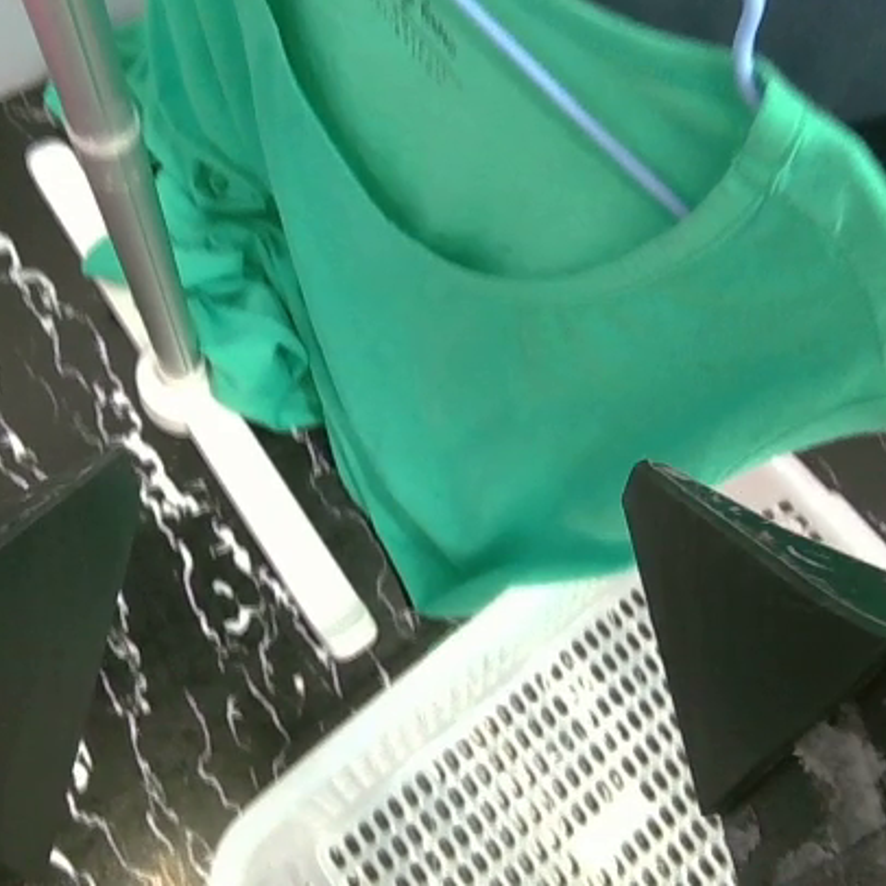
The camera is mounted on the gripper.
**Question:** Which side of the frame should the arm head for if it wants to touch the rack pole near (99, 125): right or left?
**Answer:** left

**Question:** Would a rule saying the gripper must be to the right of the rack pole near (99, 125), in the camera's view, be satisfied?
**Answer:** yes

